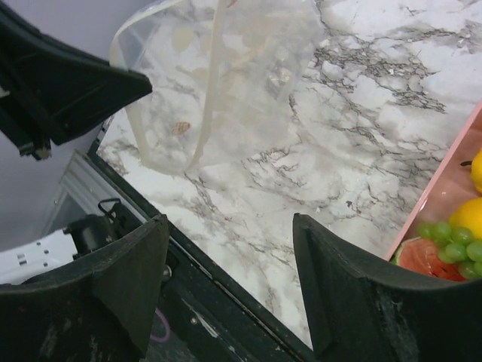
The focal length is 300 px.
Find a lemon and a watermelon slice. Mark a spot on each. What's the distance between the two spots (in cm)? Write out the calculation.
Lemon: at (468, 216), depth ≈ 32.0 cm
Watermelon slice: at (416, 256), depth ≈ 32.2 cm
Offset across the image ≈ 7.1 cm
Depth offset = 32.2 - 32.0 = 0.2 cm
Total distance = √(offset across the image² + depth offset²) = √(7.1² + 0.2²) = 7.1 cm
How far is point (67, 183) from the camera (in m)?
0.707
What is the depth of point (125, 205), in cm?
61.4
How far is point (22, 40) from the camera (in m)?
0.173
